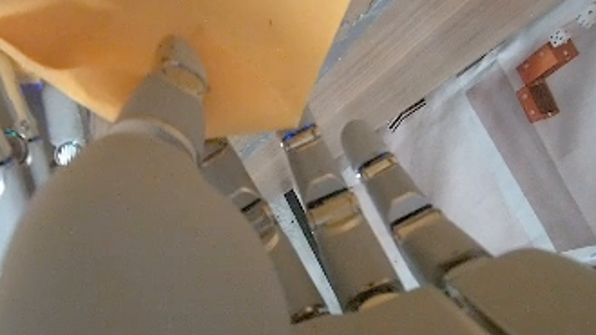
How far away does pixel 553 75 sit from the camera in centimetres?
43.1

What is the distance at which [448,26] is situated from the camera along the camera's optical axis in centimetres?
31.9

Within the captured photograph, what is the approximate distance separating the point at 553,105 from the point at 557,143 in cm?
3.4

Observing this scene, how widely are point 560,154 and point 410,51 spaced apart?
8.34 inches

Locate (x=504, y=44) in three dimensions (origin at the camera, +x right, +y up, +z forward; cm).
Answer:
(19.4, 10.7, 45.6)

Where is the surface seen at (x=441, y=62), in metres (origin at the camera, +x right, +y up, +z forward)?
(0.122, 0.084, 0.406)

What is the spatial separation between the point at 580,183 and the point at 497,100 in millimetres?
105

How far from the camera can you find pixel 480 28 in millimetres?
364

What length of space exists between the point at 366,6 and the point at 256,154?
0.198 meters

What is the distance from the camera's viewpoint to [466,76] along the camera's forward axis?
1.616ft

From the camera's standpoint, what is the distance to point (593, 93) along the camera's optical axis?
0.413 metres

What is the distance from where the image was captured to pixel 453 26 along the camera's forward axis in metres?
0.325

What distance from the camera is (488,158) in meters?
0.496

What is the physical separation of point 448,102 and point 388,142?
0.100m

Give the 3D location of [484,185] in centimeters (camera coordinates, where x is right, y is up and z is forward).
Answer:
(20.4, -2.2, 50.8)

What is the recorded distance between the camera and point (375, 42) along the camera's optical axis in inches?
10.85

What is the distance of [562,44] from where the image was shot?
0.421 m

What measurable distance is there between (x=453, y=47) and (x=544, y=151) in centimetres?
15.2
